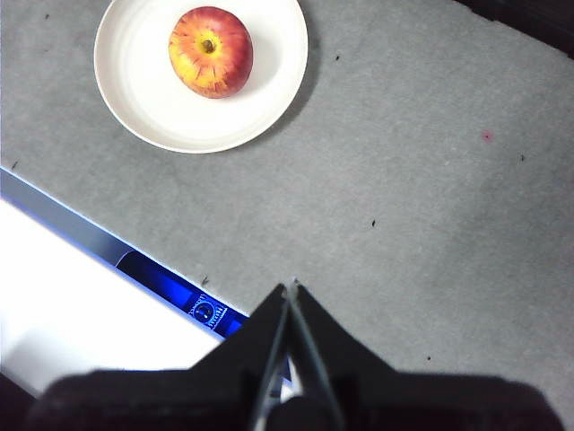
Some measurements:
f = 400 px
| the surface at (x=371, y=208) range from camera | 0.370 meters |
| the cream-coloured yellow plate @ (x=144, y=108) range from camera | 0.389 meters |
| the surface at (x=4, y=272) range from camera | 0.372 meters |
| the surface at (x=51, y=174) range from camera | 0.387 meters |
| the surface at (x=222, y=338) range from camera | 0.360 meters |
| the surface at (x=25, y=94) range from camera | 0.401 meters |
